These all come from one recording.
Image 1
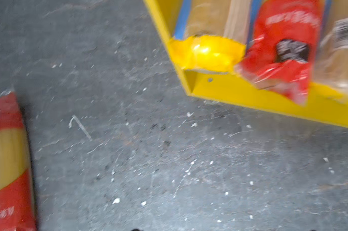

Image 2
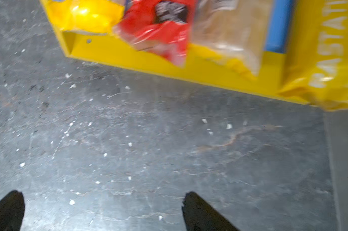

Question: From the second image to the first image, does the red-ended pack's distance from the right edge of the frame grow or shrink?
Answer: shrink

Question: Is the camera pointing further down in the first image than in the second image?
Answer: no

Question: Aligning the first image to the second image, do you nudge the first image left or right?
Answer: left

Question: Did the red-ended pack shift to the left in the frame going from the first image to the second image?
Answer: yes

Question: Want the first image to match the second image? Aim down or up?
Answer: down

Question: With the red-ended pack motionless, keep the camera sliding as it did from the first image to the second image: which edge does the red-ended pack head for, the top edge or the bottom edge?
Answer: the top edge

